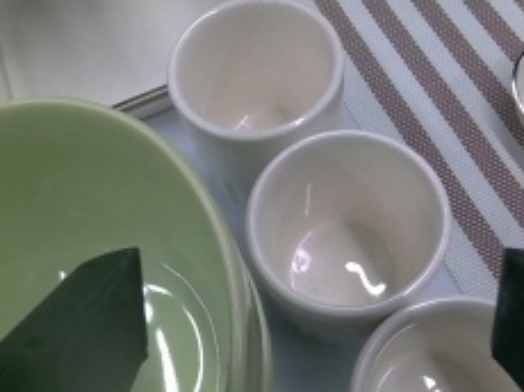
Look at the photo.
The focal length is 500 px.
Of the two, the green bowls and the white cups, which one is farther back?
Ranking the green bowls and the white cups by depth, the farther comes out as the white cups.
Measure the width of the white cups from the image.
For the white cups, the width is 2.5 inches.
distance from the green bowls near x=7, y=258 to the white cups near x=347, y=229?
The distance separating the green bowls and the white cups is roughly 5.1 inches.
